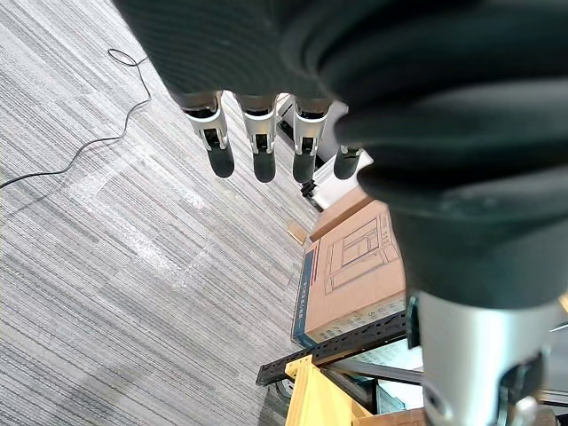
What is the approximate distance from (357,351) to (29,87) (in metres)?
1.128

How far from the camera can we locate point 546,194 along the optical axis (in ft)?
0.143

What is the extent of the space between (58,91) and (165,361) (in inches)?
33.81

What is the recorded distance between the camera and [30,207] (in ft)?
1.969

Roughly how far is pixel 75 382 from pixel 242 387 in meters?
0.373

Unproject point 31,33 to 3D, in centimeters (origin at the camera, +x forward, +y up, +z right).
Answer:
(84.7, 61.9, -85.2)

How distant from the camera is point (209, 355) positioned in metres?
0.684

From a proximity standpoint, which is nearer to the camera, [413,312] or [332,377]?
[413,312]

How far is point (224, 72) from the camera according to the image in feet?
0.243

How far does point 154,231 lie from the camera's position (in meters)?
0.784

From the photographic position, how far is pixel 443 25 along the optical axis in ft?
0.137

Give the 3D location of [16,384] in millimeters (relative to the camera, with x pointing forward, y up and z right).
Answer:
(430, -273, -458)

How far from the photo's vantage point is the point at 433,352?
6.7 centimetres

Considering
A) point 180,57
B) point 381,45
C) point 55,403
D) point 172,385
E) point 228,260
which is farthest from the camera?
point 228,260

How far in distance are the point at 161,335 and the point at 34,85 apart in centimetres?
81.1

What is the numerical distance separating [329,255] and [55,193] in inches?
34.16

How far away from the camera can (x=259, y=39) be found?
0.204 ft

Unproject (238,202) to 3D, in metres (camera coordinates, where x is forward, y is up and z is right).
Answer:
(1.113, 0.078, -0.219)

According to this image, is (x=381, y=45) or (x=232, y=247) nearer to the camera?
(x=381, y=45)

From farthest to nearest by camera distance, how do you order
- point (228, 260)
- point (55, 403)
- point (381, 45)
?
point (228, 260) > point (55, 403) > point (381, 45)

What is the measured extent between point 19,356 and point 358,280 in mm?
784

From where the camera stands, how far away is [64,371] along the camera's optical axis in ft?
1.575

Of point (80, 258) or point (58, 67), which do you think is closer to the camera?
point (80, 258)
